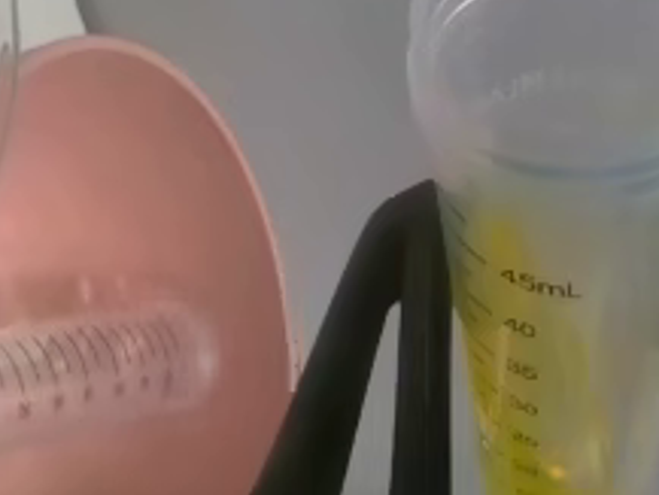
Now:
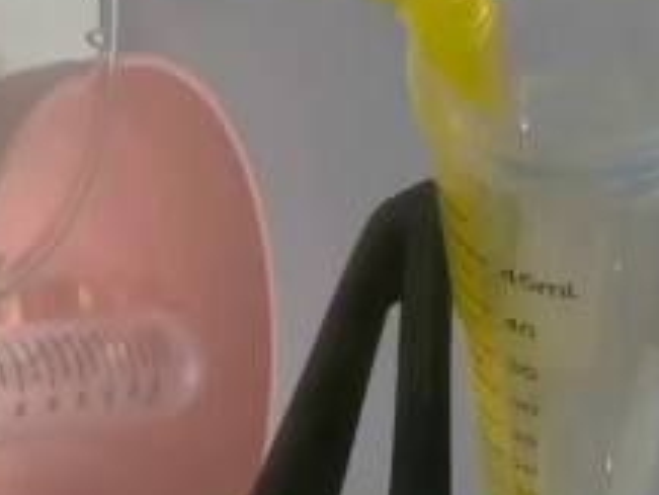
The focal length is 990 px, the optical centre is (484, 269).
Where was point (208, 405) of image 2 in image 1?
[224, 389]
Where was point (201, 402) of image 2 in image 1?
[218, 387]
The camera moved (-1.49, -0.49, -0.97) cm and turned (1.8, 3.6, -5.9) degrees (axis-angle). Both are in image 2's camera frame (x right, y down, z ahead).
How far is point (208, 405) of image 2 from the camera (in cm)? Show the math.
Match in image 1: (224, 389)
Lens distortion: small
Corrected for the turn = (224, 389) rotated by (-1.8, -3.6, 5.9) degrees = (142, 392)
Shift in x = 142 − 208 = -66 px
Pixels from centre = 142 − 484 = -342 px
Depth = (focal length × move right − pixels from centre × move ahead) / shift = (990 × (-1.49) − (-342) × (-0.97)) / (-66) = (-1475.1 − 331.74) / (-66) = -1806.84 / (-66) = 27.4 cm
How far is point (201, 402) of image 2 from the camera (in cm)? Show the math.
Match in image 1: (218, 387)
Lens distortion: small
Corrected for the turn = (218, 387) rotated by (-1.8, -3.6, 5.9) degrees = (136, 389)
Shift in x = 136 − 201 = -65 px
Pixels from centre = 136 − 484 = -348 px
Depth = (focal length × move right − pixels from centre × move ahead) / shift = (990 × (-1.49) − (-348) × (-0.97)) / (-65) = (-1475.1 − 337.56) / (-65) = -1812.66 / (-65) = 27.9 cm
